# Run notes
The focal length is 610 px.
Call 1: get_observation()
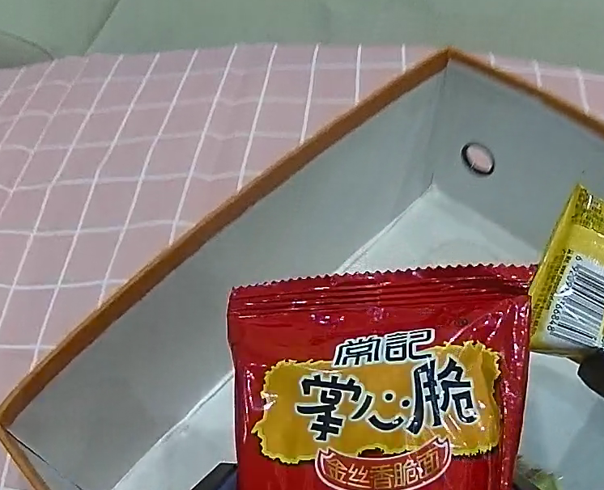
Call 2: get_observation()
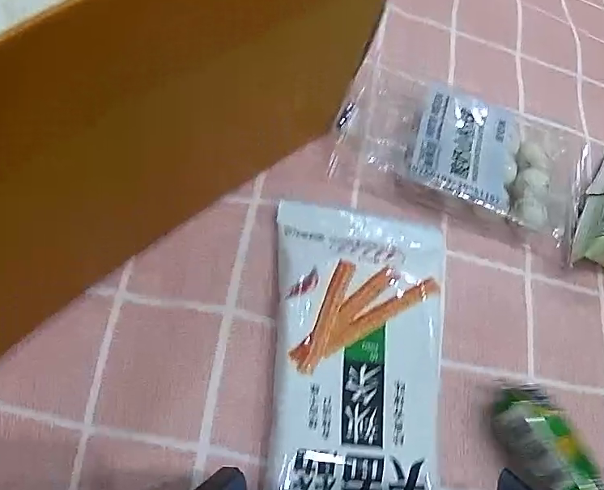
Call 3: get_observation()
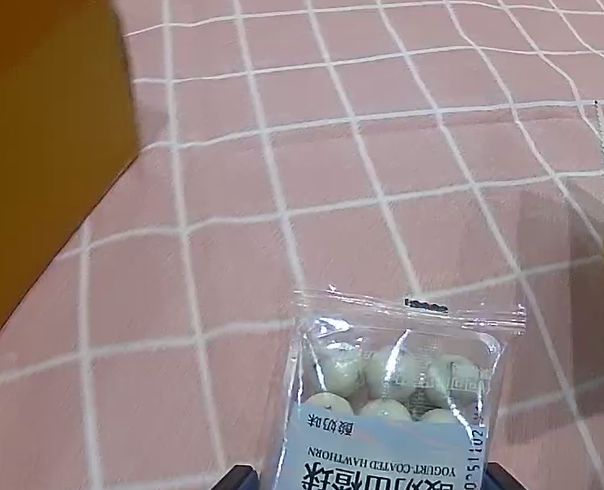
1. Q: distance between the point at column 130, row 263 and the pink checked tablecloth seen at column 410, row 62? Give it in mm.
165 millimetres
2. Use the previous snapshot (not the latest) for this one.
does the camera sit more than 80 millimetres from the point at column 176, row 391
Yes
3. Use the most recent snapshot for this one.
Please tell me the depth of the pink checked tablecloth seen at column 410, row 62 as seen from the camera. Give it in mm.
I'd say 285 millimetres.
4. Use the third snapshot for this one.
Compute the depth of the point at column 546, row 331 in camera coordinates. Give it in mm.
Approximately 195 millimetres.
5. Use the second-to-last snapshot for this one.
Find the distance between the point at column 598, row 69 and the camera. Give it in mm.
316 millimetres or so.
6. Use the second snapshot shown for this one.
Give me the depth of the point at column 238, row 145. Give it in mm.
Looks like 201 millimetres.
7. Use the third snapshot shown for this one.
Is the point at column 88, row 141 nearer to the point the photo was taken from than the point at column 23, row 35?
No
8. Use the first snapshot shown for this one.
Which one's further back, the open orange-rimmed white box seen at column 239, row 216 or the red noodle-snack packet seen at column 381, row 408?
I think the open orange-rimmed white box.
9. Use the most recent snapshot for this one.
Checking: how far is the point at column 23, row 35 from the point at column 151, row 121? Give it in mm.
About 100 millimetres apart.
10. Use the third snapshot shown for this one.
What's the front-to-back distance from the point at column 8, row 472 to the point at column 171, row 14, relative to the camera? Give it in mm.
My estimate is 148 millimetres.
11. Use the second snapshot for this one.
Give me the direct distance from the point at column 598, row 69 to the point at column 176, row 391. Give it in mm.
Somewhere around 292 millimetres.
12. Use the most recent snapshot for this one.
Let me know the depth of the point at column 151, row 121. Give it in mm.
The depth is 257 millimetres.
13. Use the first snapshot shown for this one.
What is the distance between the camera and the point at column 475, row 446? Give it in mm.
Maybe 123 millimetres.
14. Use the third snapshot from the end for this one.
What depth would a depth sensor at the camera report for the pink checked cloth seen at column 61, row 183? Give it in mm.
Roughly 439 millimetres from the viewpoint.
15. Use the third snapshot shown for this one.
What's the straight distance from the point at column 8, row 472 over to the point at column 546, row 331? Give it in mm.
Close to 186 millimetres.
